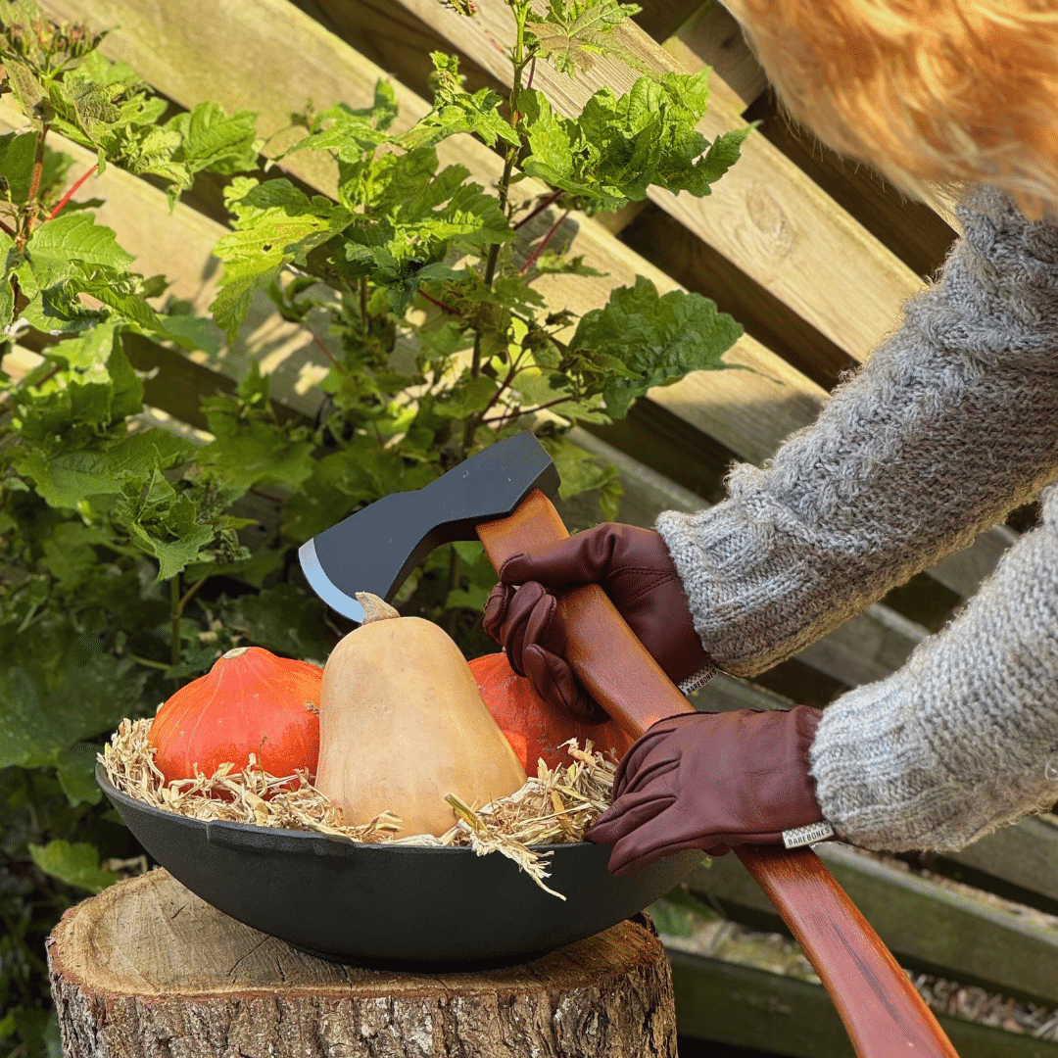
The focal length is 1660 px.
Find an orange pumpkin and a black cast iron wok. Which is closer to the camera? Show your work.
Orange pumpkin: pixel (241, 716), depth ≈ 102.6 cm
Black cast iron wok: pixel (392, 890), depth ≈ 92.6 cm
Comparison: 92.6 < 102.6
Closer: black cast iron wok
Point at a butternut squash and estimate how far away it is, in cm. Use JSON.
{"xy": [408, 726], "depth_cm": 97.7}
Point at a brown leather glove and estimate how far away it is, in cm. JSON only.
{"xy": [710, 786], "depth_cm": 93.5}
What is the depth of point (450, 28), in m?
1.39
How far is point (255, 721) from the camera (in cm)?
102.9
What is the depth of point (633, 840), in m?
0.93
